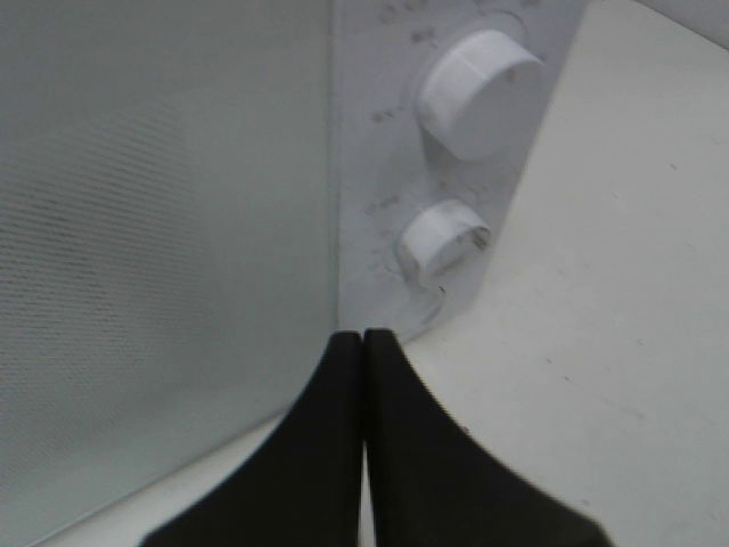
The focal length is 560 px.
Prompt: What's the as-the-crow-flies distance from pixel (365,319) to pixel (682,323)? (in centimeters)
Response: 20.5 cm

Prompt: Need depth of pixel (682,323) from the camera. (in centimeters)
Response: 34.2 cm

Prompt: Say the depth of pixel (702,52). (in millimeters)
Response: 539 mm

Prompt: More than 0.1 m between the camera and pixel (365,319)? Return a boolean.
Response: True

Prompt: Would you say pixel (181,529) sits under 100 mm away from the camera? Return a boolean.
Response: True

